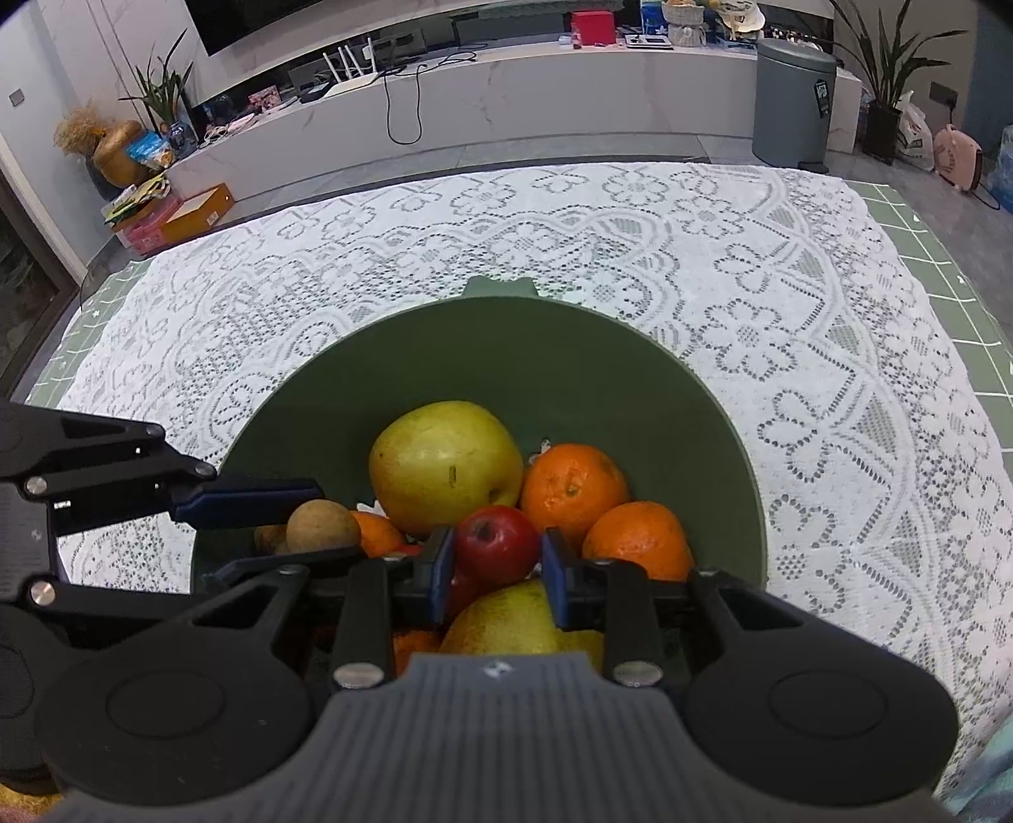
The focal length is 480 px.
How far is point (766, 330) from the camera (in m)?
0.26
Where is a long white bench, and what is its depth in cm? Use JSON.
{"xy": [506, 102], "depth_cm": 130.5}
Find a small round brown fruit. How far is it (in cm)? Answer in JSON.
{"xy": [322, 525], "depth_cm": 15.3}
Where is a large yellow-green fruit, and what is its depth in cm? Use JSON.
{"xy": [442, 465], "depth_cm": 17.9}
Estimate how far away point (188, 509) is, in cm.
12.8
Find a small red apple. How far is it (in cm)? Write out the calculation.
Location: (496, 544)
Edges: (497, 506), (497, 589)
Apparent size = 589 - 506 = 83 px
Physical size: about 2.6 cm
Depth = focal length * physical size / apparent size = 480 * 2.6 / 83 = 15.0 cm
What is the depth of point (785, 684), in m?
0.05
